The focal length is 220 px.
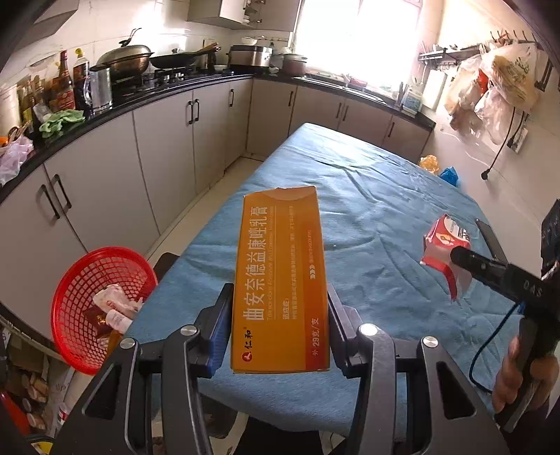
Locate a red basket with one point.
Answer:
(75, 290)

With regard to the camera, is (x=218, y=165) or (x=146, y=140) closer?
(x=146, y=140)

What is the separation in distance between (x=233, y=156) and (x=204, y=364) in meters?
1.722

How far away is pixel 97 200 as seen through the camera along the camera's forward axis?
56.1 centimetres

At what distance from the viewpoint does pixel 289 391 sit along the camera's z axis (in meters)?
0.143

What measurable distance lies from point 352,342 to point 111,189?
2.872ft

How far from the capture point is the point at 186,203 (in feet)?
4.004

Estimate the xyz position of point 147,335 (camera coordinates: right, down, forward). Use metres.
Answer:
(-0.118, 0.092, 0.152)

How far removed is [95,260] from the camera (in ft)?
0.868

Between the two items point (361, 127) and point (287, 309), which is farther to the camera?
point (361, 127)

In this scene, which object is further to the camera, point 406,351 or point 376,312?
point 376,312

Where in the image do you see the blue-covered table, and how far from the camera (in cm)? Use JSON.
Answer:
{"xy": [378, 217], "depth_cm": 33.2}

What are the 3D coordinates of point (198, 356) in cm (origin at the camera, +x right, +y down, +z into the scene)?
(-3.0, 4.7, 6.8)

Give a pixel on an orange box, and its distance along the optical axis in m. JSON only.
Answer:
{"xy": [280, 280], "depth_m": 0.105}

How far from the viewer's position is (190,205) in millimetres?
1271

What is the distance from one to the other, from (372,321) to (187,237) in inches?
44.04

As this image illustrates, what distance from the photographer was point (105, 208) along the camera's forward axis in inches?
24.12

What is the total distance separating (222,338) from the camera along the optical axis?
8.3 cm

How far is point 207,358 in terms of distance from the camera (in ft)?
0.223

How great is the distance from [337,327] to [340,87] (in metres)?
1.804
